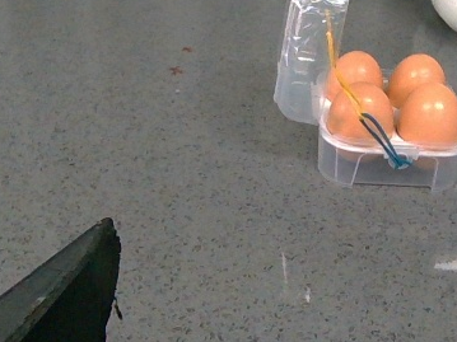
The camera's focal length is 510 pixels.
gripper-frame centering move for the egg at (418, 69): 87 millimeters right, 70 millimeters down.
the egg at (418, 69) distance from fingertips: 274 millimeters.
